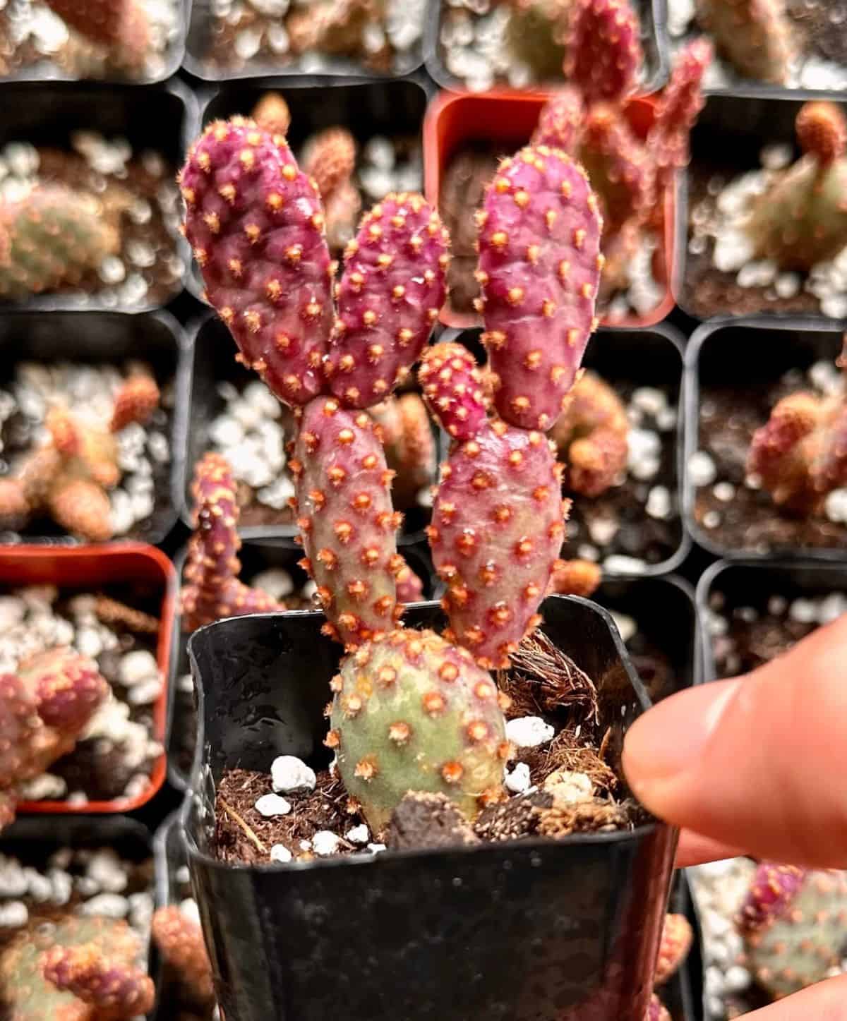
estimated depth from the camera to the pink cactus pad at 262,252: 162 mm.
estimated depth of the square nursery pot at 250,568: 320 mm.
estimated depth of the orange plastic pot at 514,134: 358 mm.
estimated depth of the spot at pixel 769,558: 311 mm.
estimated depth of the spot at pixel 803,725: 127 mm.
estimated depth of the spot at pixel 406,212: 161 mm.
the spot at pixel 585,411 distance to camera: 313 mm.
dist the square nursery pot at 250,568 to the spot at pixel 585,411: 80 mm.
